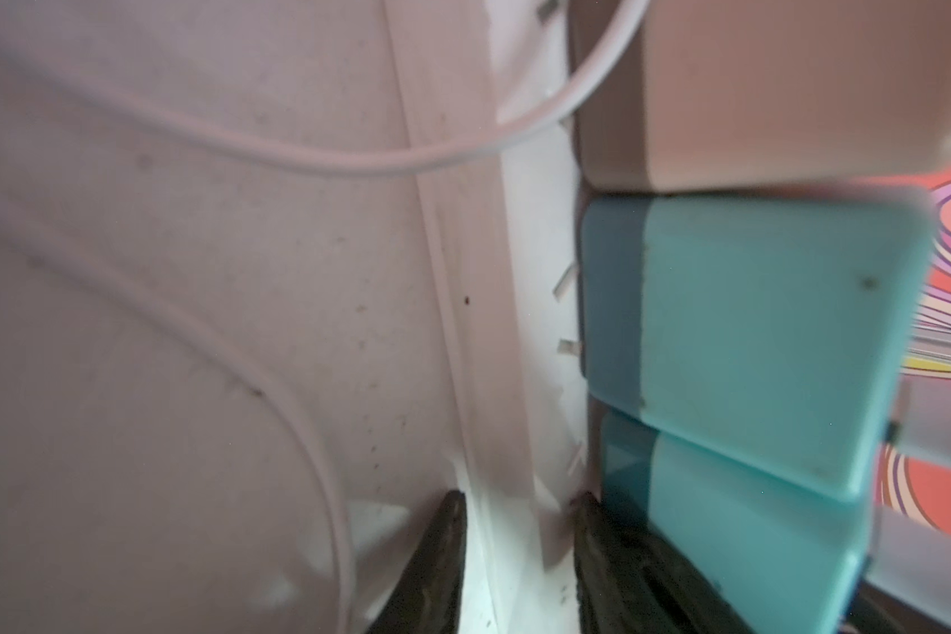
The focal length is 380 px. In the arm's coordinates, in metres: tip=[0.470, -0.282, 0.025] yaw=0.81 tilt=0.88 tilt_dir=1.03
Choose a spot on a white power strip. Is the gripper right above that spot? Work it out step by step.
White power strip: at (534, 259)
Going straight down, the gripper lands at: (514, 513)
Gap right in the image ≈ -0.003 m
Gap up in the image ≈ 0.062 m
Image right, in the arm's axes = (cos(yaw), sin(yaw)) = (cos(0.81), sin(0.81)) = (0.689, 0.724)
Image up, in the arm's axes = (-sin(yaw), cos(yaw)) = (-0.724, 0.689)
Move = gap right × image right + gap up × image up = -0.003 × (0.689, 0.724) + 0.062 × (-0.724, 0.689) = (-0.047, 0.041) m
Target = tip + move = (0.470, -0.282) + (-0.047, 0.041) = (0.423, -0.241) m
Distance to move = √((-0.047)² + 0.041²) = 0.062 m
Lined up (within 0.02 m)? 0.062 ≥ 0.02, so no
